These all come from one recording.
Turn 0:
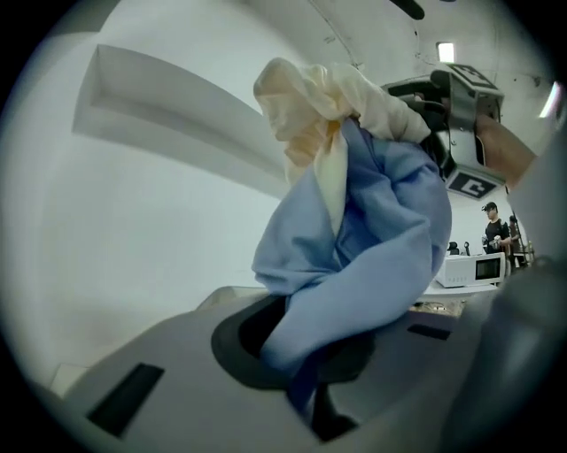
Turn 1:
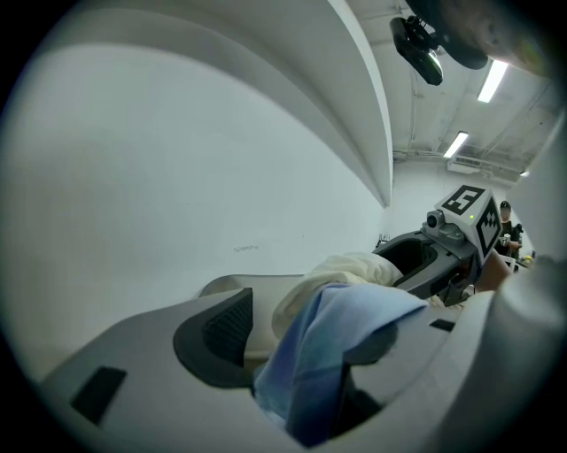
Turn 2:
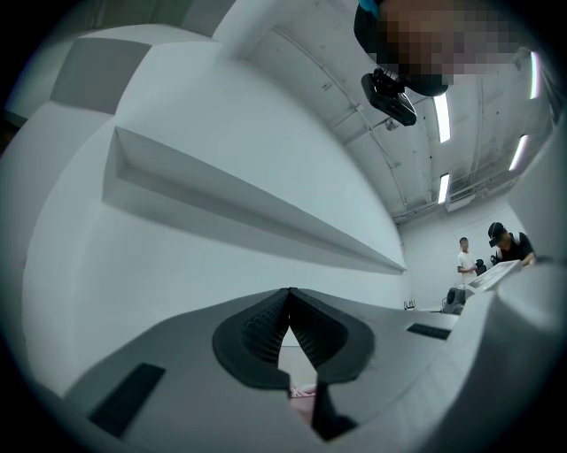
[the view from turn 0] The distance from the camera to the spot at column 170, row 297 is 24 cm.
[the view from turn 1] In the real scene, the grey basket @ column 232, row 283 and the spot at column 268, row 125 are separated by 29 cm, point to point.
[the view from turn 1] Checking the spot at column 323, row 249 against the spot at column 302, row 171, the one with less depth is the spot at column 302, row 171.
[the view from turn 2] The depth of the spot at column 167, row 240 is 31 cm.
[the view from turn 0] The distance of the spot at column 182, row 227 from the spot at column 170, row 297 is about 18 cm.
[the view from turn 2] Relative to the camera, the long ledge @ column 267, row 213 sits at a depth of 53 cm.
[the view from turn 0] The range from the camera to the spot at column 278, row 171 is 58 cm.
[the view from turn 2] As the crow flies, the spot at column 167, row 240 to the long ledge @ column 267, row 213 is 35 cm.
